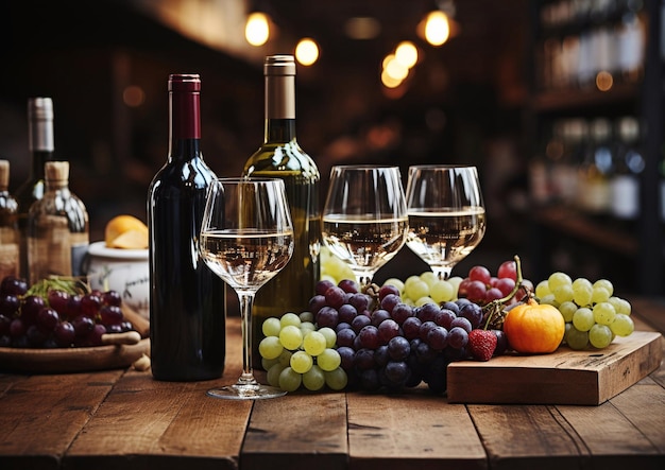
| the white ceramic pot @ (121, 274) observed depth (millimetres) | 1622 |
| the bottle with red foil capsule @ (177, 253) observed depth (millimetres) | 1459 |
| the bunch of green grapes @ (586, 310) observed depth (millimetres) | 1469 |
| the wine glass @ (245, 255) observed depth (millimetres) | 1363 |
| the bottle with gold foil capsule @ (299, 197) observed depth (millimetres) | 1513 |
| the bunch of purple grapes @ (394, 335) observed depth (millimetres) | 1413 |
